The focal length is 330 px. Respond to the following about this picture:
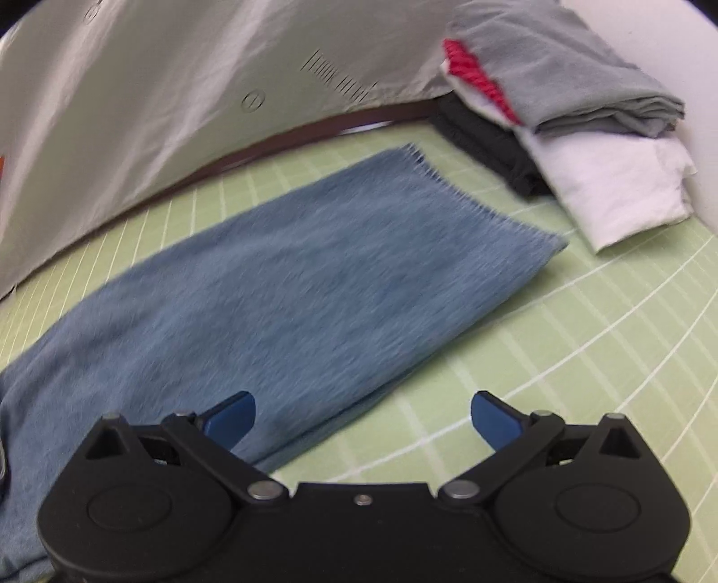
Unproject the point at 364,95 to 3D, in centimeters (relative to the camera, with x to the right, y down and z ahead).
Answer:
(-0.5, -29.6, 39.1)

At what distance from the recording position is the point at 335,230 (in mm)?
261

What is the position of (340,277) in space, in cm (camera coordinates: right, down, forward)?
(-1.8, -2.2, 22.3)

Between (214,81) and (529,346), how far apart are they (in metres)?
0.416

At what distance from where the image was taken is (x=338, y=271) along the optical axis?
22.7 centimetres

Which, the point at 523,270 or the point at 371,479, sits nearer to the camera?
the point at 371,479

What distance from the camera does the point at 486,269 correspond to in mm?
205

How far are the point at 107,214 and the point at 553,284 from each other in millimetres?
527

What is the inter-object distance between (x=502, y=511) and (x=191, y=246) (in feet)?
0.991

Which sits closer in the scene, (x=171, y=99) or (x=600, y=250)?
(x=600, y=250)

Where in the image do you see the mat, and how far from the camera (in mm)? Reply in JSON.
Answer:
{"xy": [584, 359], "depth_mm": 174}

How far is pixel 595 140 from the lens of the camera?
8.83 inches

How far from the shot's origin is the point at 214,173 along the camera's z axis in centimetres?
39.9

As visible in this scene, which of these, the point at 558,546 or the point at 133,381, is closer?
the point at 558,546

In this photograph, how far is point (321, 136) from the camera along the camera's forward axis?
0.428 metres

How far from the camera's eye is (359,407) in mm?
167

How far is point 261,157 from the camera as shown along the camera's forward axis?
0.415 metres

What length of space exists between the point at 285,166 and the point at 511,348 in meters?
0.348
